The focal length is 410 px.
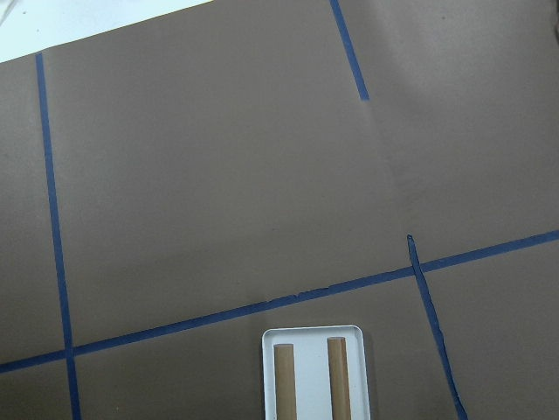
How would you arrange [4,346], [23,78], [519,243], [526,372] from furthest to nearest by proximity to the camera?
1. [23,78]
2. [4,346]
3. [519,243]
4. [526,372]

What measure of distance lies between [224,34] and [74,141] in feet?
0.78

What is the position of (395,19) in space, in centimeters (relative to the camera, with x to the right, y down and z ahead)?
(14.4, -24.0, 50.7)

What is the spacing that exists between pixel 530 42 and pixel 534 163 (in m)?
0.15

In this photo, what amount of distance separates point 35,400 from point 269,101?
441 millimetres

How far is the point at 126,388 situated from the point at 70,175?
0.874ft

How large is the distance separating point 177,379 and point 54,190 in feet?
0.92

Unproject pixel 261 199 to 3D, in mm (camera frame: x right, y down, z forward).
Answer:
(-22, -15, 477)

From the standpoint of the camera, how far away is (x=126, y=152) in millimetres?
510

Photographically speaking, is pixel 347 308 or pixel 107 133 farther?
pixel 107 133

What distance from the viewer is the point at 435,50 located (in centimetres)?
49.1

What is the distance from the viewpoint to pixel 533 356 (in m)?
0.41

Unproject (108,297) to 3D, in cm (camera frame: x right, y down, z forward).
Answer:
(-19.9, 10.0, 47.3)

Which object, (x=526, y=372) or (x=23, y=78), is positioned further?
(x=23, y=78)

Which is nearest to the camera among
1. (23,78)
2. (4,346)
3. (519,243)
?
(519,243)

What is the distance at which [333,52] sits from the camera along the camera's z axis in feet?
1.66

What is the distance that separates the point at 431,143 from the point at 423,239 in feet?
0.37

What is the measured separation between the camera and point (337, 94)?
494 millimetres

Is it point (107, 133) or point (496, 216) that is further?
point (107, 133)

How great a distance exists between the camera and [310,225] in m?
0.46

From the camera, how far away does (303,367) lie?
1.414 ft

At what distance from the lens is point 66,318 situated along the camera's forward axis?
1.553 ft

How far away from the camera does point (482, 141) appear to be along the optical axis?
1.513 feet
